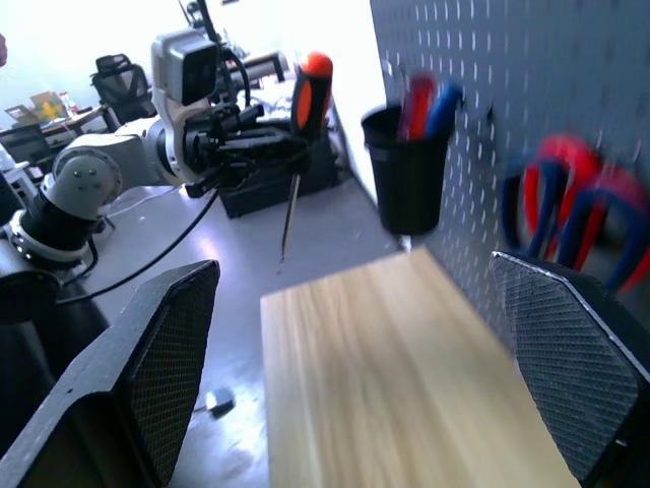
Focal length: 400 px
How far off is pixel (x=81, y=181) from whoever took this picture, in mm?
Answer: 356 mm
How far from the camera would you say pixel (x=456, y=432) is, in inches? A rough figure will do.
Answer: 15 in
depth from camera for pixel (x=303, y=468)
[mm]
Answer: 404 mm
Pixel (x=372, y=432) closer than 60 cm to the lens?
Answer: yes
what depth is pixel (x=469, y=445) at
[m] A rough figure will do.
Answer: 0.38 m
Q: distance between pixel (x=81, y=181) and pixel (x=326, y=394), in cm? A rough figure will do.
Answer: 34 cm
